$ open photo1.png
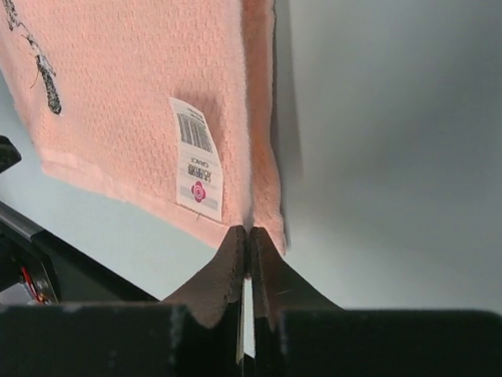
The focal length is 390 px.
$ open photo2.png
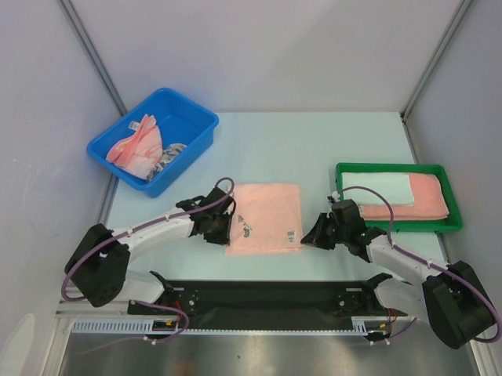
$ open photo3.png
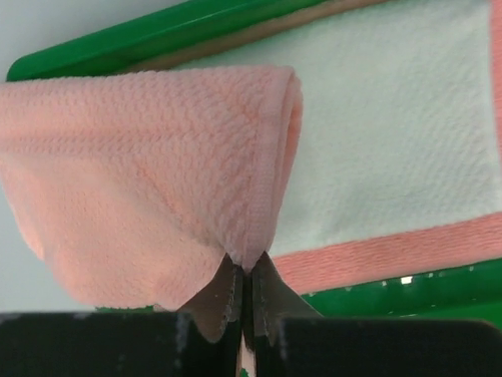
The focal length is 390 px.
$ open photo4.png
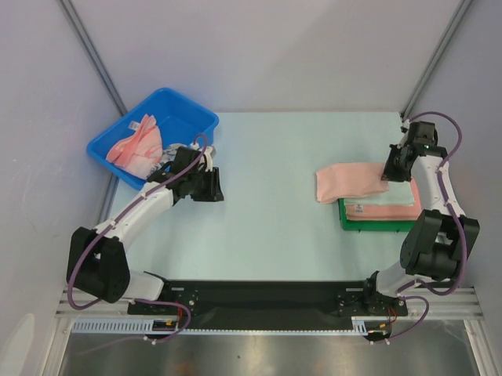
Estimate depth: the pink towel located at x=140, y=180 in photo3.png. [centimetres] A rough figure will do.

The depth of the pink towel located at x=140, y=180 in photo3.png is 18 cm.

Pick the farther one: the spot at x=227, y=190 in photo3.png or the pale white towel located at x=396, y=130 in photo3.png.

Of the spot at x=227, y=190 in photo3.png and the pale white towel located at x=396, y=130 in photo3.png, the more remote from the camera is the pale white towel located at x=396, y=130 in photo3.png.

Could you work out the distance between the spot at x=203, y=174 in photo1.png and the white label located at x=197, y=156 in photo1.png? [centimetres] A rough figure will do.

The estimated distance from the white label located at x=197, y=156 in photo1.png to the spot at x=203, y=174 in photo1.png is 1 cm.

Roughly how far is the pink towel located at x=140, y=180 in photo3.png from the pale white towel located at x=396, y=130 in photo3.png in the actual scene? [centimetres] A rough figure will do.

A straight line from the pink towel located at x=140, y=180 in photo3.png to the pale white towel located at x=396, y=130 in photo3.png would be 14 cm long.

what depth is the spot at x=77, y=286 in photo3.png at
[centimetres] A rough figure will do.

The depth of the spot at x=77, y=286 in photo3.png is 23 cm.

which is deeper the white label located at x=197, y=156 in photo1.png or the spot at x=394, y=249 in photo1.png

Ranking the white label located at x=197, y=156 in photo1.png and the spot at x=394, y=249 in photo1.png by depth, the farther comes out as the white label located at x=197, y=156 in photo1.png.

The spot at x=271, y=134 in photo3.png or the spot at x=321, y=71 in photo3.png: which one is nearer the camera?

Out of the spot at x=271, y=134 in photo3.png and the spot at x=321, y=71 in photo3.png, closest to the camera is the spot at x=271, y=134 in photo3.png.

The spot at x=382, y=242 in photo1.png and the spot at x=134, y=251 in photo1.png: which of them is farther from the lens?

Of the spot at x=382, y=242 in photo1.png and the spot at x=134, y=251 in photo1.png, the one sitting further away is the spot at x=134, y=251 in photo1.png.

